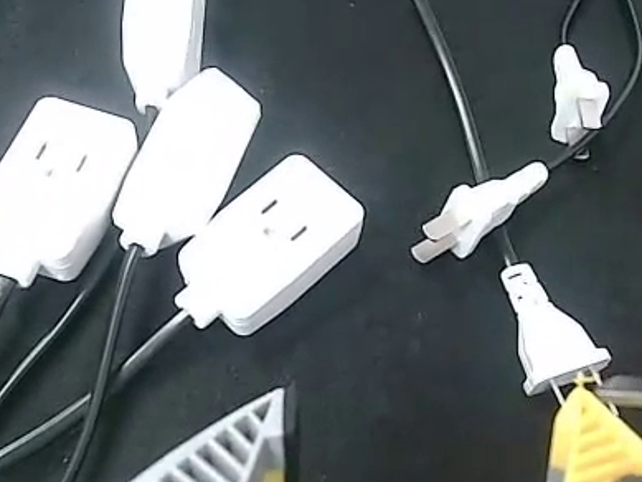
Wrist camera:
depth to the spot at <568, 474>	10.4 centimeters
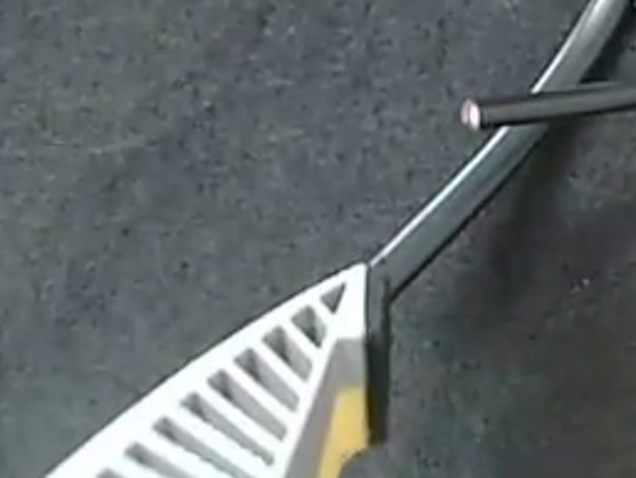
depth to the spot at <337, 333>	11.4 centimeters
